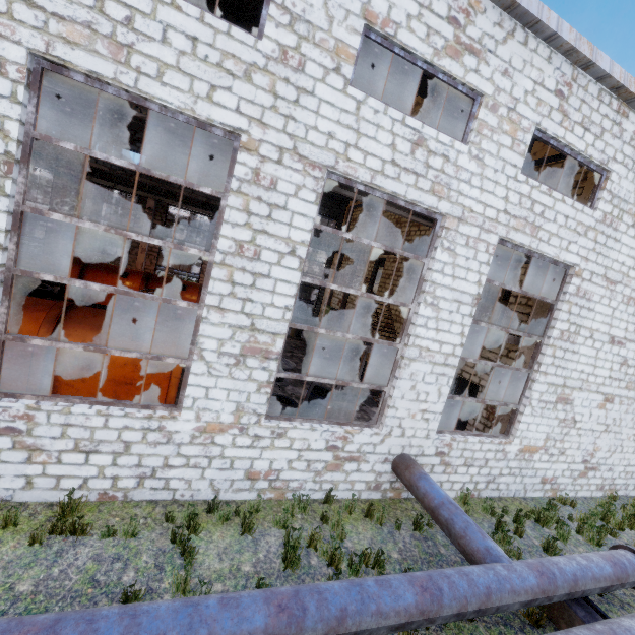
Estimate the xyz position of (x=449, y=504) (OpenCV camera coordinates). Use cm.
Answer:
(264, 374, 652)

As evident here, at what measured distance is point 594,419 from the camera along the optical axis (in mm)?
10438

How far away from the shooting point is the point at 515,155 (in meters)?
7.33

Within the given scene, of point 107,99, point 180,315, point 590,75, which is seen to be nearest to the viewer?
point 107,99

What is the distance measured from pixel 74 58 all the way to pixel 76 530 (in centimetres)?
710

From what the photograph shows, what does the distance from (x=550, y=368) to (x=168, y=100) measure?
1096 cm

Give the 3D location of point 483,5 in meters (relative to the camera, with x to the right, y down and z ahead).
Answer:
(3.24, -6.11, 6.34)

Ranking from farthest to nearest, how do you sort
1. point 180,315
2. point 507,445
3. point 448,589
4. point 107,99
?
point 180,315 → point 507,445 → point 107,99 → point 448,589

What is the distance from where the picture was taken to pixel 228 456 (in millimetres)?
6600

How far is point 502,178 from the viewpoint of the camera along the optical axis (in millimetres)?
7344

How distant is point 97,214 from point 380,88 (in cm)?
1939

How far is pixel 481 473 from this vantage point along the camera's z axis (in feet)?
30.2

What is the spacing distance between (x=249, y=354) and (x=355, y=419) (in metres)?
6.56

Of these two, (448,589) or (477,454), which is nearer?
(448,589)

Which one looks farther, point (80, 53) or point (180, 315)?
point (180, 315)

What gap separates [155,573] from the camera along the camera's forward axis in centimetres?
497

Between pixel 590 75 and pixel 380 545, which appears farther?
pixel 590 75

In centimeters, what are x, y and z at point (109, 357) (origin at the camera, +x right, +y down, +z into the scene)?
(-520, 99, 811)

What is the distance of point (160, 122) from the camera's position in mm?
5845

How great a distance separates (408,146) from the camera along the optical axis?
21.2 feet

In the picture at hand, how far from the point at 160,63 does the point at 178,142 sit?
1845cm

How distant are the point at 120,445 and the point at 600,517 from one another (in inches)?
524

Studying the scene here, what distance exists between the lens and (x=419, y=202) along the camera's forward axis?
6793mm
